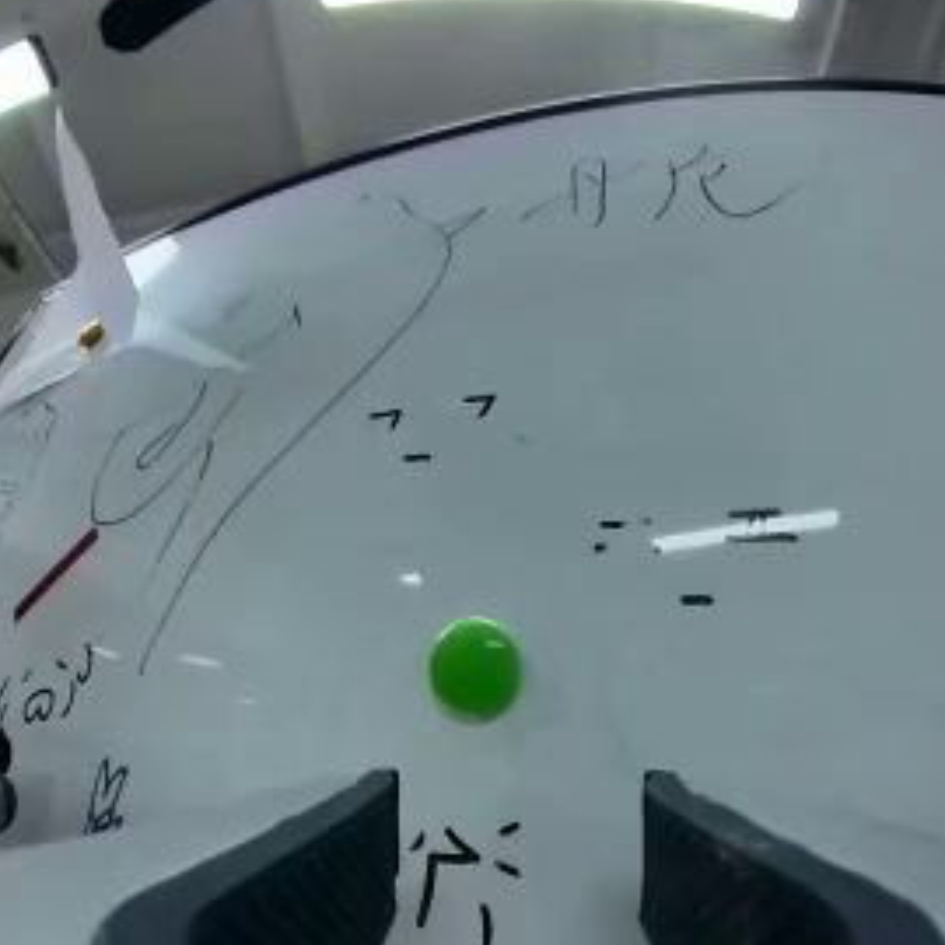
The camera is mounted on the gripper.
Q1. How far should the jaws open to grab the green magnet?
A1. Around 3.0 centimeters

